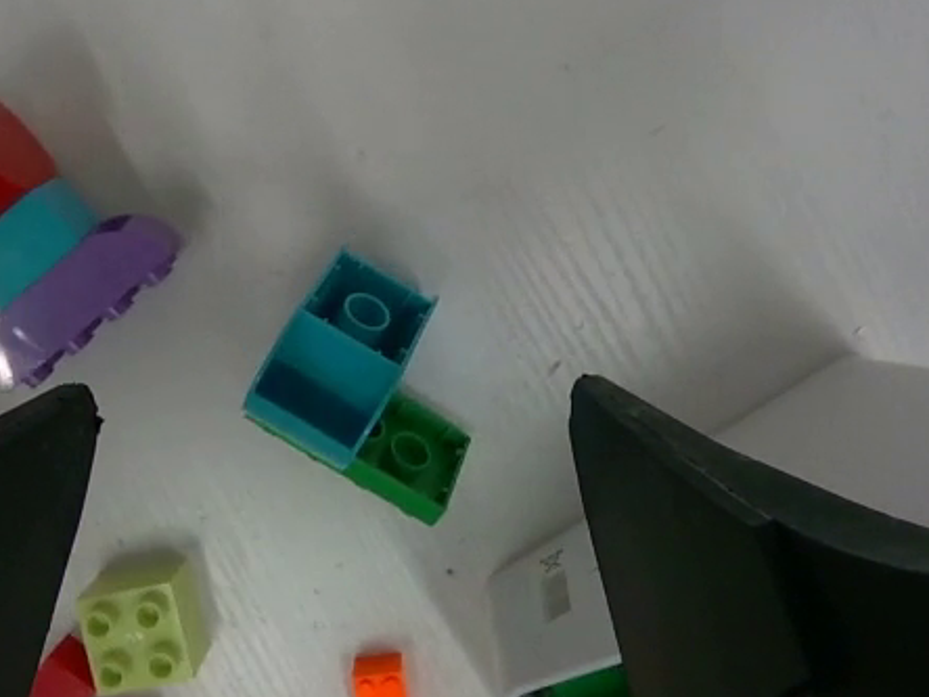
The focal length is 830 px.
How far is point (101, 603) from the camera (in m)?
0.251
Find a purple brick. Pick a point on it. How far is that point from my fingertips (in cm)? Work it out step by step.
Where the fingertips would meet: at (330, 397), depth ≈ 14.9 cm
Purple brick: at (51, 321), depth ≈ 23.4 cm
Ahead = object depth - fingertip depth = 23.4 - 14.9 = 8.5 cm
Right of the fingertips ≈ -8.2 cm
Down from the fingertips ≈ -1.0 cm
Straight-line distance = sqrt(ahead^2 + right^2 + down^2) = sqrt(8.5^2 + (-8.2)^2 + (-1.0)^2) = 11.9 cm
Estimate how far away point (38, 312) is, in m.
0.233
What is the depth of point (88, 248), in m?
0.232
